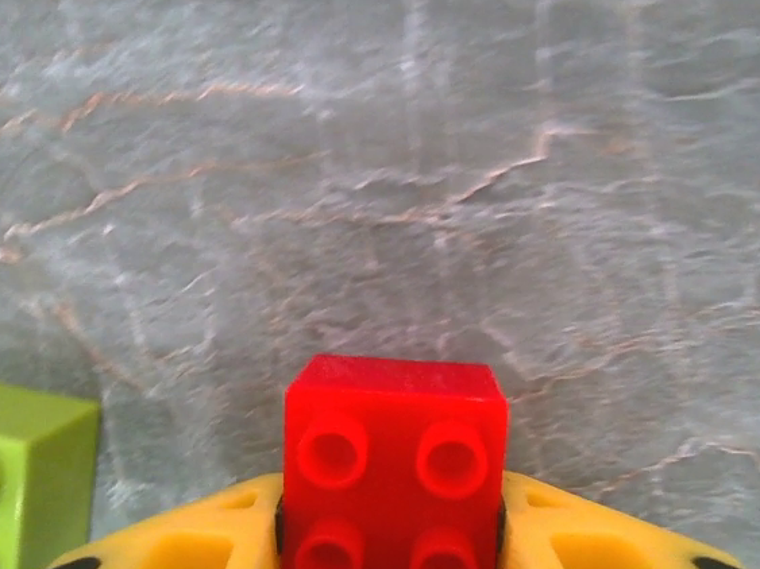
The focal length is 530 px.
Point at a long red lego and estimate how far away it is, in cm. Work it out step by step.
Position in the image: (392, 488)
Edges: (284, 473), (499, 486)
Size in pixels = sqrt((499 - 284)^2 + (486 - 473)^2) = 215 px
Real size ≈ 3.1 cm
Depth = focal length * real size / size in pixels = 530 * 3.1 / 215 = 7.6 cm
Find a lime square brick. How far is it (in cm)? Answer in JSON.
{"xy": [26, 444], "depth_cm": 8.0}
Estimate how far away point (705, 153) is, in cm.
8.5
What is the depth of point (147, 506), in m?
0.099
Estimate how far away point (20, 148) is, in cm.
9.1
